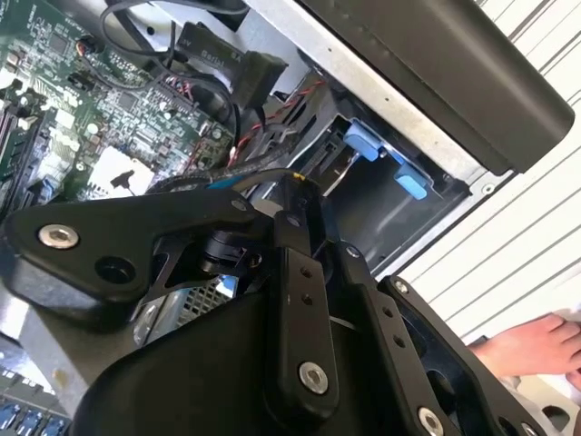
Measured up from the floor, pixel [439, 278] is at 0.000 m.
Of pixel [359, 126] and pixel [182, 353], pixel [359, 126] is lower.
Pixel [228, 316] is 0.238 m above the floor.
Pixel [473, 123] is 0.158 m above the floor.
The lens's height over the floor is 0.293 m.
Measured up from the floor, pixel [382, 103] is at 0.155 m.
